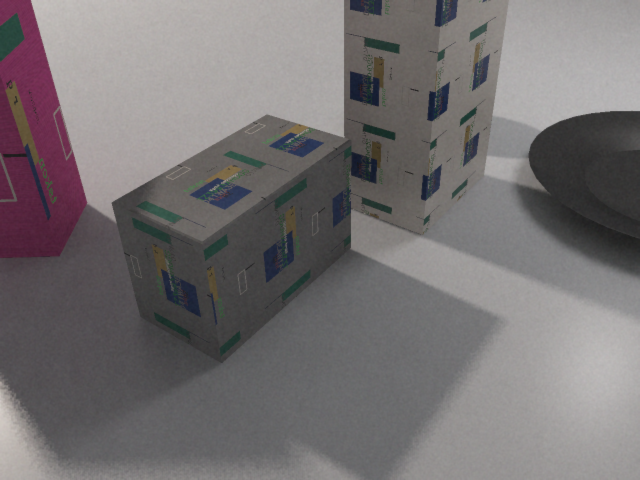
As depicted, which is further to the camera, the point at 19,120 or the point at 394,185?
the point at 394,185

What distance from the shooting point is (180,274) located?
1.030ft

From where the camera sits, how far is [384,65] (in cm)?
37.5

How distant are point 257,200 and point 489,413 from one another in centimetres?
15.0

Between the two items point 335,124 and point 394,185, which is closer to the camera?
point 394,185

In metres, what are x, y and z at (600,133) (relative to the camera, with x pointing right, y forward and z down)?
(0.220, 0.507, -0.083)

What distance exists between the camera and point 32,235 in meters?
0.40

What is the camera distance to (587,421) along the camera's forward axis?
300 millimetres

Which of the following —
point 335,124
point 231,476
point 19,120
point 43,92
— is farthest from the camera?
point 335,124

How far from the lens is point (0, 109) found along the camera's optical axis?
0.35m

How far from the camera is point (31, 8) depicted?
381 mm

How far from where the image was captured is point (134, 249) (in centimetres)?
32.9

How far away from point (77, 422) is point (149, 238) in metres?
0.09

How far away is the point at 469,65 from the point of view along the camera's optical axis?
39.0 cm

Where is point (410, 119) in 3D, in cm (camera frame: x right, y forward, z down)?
(5.3, 38.3, -7.1)

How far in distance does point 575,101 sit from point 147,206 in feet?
1.40

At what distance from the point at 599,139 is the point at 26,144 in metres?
0.41
